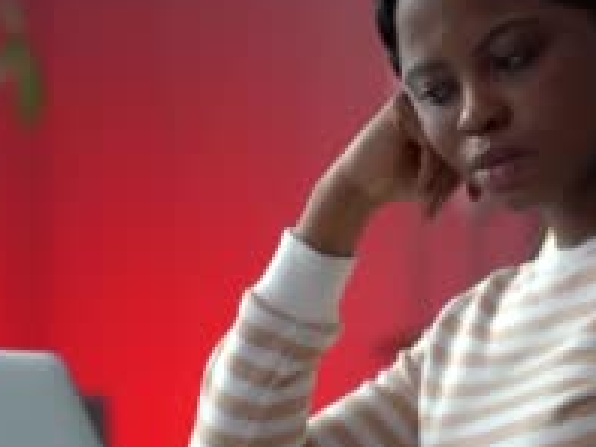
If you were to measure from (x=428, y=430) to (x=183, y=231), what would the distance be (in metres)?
3.33

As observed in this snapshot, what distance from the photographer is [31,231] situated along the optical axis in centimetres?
543

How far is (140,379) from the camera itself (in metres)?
5.33

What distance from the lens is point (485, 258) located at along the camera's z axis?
504cm

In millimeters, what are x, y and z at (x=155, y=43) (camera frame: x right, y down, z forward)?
(-262, -332, 5347)

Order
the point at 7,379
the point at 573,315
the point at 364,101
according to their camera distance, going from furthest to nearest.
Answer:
the point at 364,101 > the point at 573,315 > the point at 7,379

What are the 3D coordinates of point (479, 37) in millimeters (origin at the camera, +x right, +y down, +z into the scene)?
(117, -120, 1848)

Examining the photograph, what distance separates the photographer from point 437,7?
1.87m

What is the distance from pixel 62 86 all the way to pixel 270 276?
11.1 feet

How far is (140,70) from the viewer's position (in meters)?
5.36

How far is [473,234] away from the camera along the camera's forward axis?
505cm

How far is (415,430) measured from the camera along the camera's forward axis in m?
2.10

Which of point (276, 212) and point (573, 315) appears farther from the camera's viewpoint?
point (276, 212)

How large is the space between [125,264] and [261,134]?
37 cm

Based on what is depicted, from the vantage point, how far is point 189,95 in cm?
533

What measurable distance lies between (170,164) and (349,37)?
430 millimetres

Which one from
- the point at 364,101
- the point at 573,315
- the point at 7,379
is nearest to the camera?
the point at 7,379

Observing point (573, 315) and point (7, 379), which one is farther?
point (573, 315)

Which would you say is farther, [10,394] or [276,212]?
[276,212]

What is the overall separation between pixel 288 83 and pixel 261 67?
0.06 metres

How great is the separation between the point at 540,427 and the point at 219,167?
3447 mm

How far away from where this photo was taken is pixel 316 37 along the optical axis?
5.21 metres

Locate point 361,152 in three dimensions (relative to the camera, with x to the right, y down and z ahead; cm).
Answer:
(5, -5, 204)
